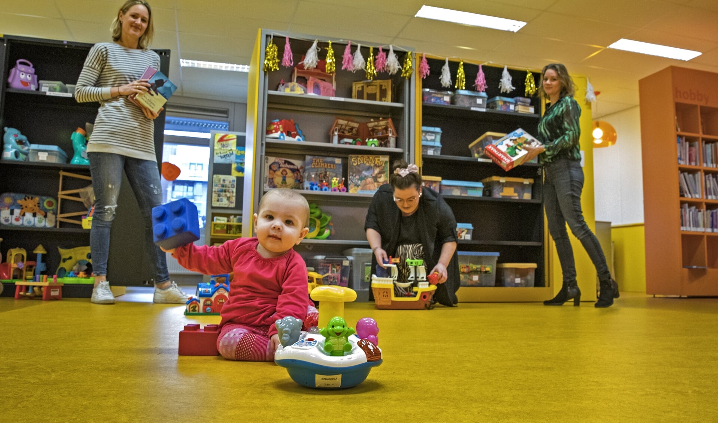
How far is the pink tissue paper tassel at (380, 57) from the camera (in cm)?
409.4
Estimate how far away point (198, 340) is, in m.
1.350
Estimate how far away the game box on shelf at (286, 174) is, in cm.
410.9
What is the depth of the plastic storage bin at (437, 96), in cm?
432.8
